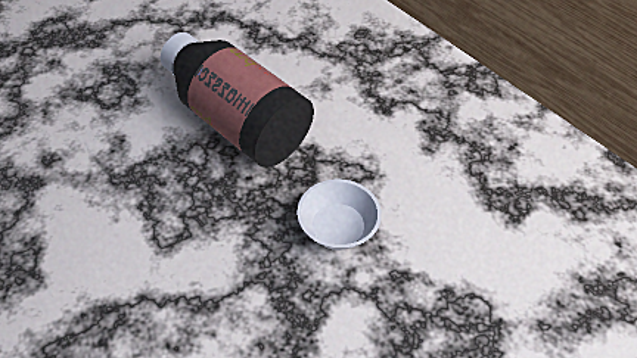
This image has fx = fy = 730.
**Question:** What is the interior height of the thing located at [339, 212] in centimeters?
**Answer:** Approximately 1.4 centimeters.

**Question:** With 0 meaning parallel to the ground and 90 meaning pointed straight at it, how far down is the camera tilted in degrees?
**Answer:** Approximately 52°.

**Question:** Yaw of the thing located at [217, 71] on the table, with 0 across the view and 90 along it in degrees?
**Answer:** Approximately 44°.

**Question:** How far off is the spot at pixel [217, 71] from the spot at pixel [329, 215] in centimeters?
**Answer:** Approximately 11.9 centimeters.

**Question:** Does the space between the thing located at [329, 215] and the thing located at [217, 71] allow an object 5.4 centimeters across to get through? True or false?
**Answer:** False.

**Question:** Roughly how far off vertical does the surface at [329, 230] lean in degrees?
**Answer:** Approximately 90°.

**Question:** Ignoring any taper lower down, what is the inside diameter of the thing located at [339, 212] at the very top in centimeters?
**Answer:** Approximately 4.7 centimeters.

